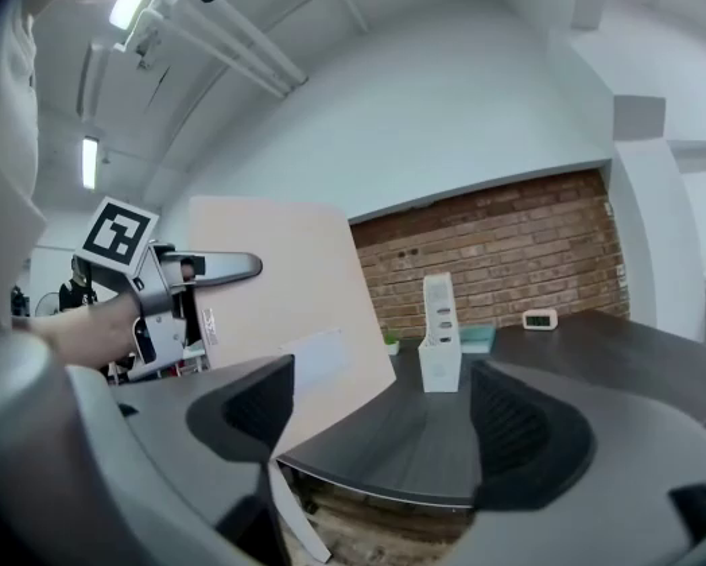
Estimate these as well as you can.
Q: So how far away from us is pixel (284,181) in this picture? [centimetres] Just the number.
A: 124.5
Q: camera distance: pixel (298,104) less than pixel (369,310)? Yes or no?
A: no
Q: please estimate depth for pixel (243,130)
[centimetres] Just the number.
A: 158.2
Q: Where along the depth axis is pixel (338,161), counting from the camera? [centimetres] Just the number.
A: 103.3
